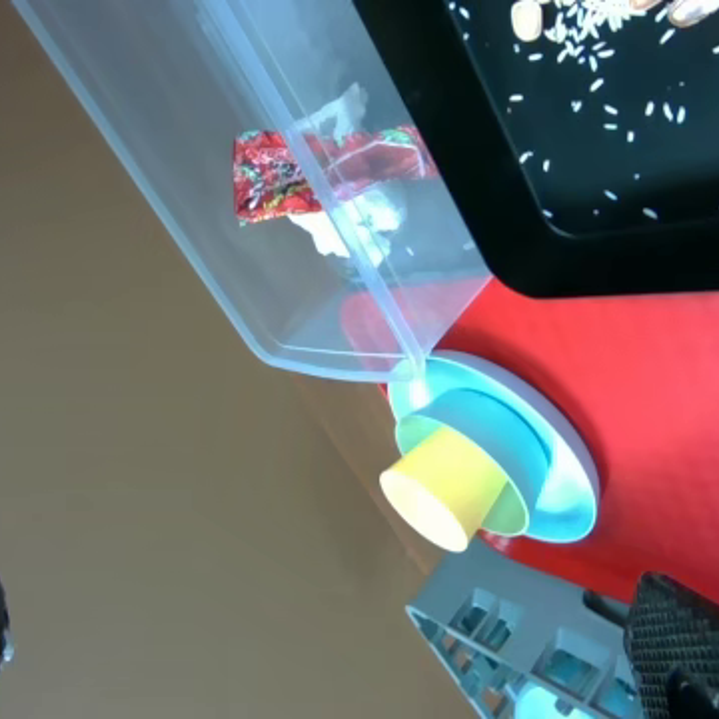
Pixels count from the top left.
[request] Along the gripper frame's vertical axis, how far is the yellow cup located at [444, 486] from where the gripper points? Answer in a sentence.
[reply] The gripper's vertical error to the yellow cup located at [444, 486], expressed in its own frame, is 7.3 inches down.
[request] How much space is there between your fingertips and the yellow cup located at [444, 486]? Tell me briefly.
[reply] About 13.8 inches straight-line.
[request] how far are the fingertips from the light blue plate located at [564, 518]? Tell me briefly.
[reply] Estimated at 16.7 inches.
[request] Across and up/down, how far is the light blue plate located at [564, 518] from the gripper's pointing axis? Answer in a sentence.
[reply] It's 7.0 inches to the right and 9.1 inches down in the gripper's frame.
